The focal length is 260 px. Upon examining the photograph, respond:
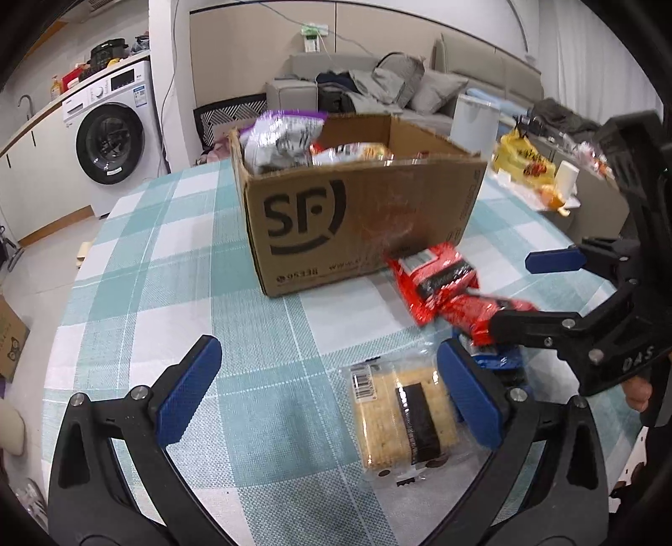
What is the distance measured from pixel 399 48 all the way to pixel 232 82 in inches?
67.75

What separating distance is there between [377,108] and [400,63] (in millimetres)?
698

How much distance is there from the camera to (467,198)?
208mm

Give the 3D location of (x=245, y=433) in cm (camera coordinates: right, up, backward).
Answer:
(-6.5, -13.3, -16.2)

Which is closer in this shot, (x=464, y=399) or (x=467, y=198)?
(x=464, y=399)

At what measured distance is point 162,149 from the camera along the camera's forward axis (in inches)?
53.87

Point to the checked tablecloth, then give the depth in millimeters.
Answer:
[177, 269], 290 millimeters

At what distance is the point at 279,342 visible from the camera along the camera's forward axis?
0.720ft

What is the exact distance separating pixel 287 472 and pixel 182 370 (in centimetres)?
13.2

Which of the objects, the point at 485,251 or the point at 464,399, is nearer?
the point at 464,399

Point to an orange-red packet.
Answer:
(353,152)

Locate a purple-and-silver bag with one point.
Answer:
(282, 139)

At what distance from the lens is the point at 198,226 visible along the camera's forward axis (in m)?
0.36

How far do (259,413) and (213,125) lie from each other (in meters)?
2.46

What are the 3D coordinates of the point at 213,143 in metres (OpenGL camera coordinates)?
(-1.085, 1.108, -2.059)

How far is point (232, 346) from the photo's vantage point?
21.7cm

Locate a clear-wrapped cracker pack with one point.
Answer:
[399,420]

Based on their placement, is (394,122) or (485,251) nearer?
(485,251)

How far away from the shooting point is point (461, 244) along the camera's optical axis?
25.6cm

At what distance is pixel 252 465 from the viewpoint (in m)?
0.14

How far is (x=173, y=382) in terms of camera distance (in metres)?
0.07
